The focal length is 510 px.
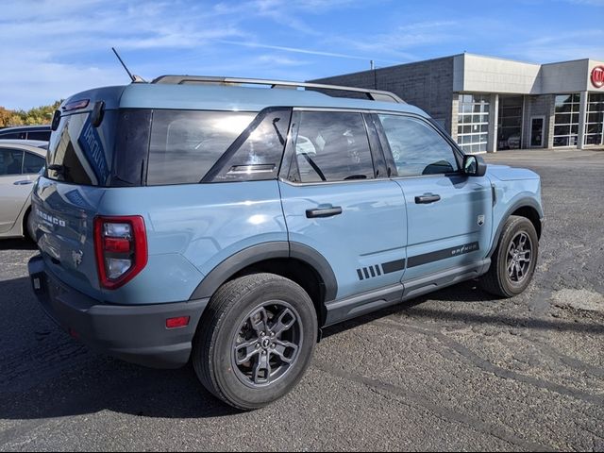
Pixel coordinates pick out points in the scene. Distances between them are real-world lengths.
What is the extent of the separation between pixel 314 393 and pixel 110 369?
60.5 inches

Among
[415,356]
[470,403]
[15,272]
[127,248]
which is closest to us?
[127,248]

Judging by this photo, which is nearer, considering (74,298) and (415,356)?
(74,298)

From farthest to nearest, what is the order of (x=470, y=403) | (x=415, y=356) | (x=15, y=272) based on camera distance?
(x=15, y=272), (x=415, y=356), (x=470, y=403)

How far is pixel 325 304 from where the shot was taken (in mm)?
3541

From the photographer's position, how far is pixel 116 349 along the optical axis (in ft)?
9.33

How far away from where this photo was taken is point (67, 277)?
3.17m

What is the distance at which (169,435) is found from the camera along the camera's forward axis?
2.94 metres

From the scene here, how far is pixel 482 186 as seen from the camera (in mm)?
4598

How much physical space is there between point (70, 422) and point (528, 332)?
3.53 m

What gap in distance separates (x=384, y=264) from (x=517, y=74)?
32.0 m

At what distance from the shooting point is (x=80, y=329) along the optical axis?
292 cm

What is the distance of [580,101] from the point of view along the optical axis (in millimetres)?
33250

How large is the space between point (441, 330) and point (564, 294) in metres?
1.72

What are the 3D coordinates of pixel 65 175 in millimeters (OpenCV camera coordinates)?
(-1519, -330, 3303)

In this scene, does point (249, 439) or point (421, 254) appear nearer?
point (249, 439)

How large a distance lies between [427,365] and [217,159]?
83.6 inches

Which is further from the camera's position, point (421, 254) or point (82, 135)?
point (421, 254)

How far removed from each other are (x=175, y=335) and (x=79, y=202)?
937mm

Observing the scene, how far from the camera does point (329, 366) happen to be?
3.77 meters

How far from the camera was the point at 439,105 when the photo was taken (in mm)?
29344

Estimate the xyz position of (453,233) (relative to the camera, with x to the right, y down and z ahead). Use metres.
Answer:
(1.27, 0.06, 4.31)

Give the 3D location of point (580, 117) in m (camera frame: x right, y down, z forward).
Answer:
(18.15, -7.10, 33.47)
